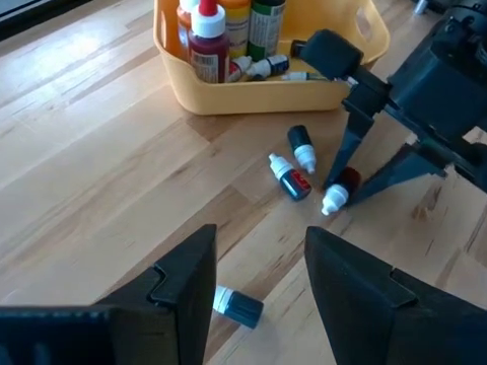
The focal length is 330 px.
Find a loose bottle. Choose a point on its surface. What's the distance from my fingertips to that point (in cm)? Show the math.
Where the fingertips would meet: at (267, 242), depth ≈ 11.0 cm
Loose bottle: at (238, 305), depth ≈ 23.0 cm
Forward = object depth - fingertip depth = 23.0 - 11.0 = 12.0 cm
Right of the fingertips ≈ -0.9 cm
Down from the fingertips ≈ 6.5 cm
Total distance = sqrt(forward^2 + right^2 + down^2) = sqrt(12.0^2 + (-0.9)^2 + 6.5^2) = 13.7 cm
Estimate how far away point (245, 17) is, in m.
0.332
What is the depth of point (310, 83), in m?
0.305
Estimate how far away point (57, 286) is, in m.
0.246
